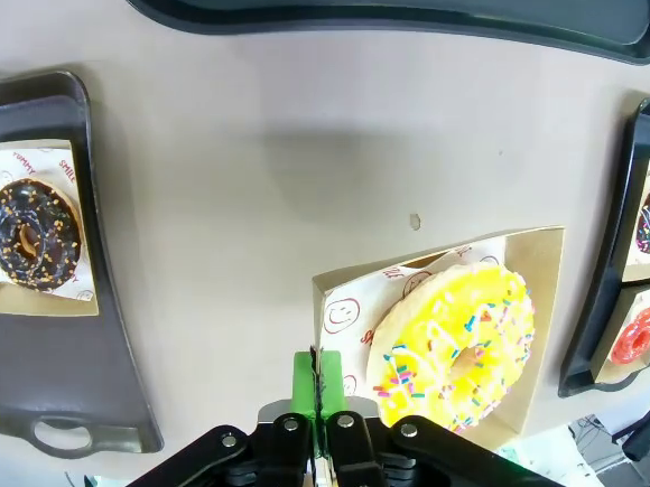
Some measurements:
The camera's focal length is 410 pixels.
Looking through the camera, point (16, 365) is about 0.338 m away.
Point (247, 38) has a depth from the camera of 0.268 m.
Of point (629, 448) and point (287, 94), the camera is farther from point (629, 448).
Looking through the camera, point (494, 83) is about 0.308 m away.
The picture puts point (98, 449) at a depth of 0.377 m.
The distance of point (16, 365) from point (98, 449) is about 0.135 m.
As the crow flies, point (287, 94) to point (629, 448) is 2.142 m.
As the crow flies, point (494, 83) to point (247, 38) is 0.206 m.
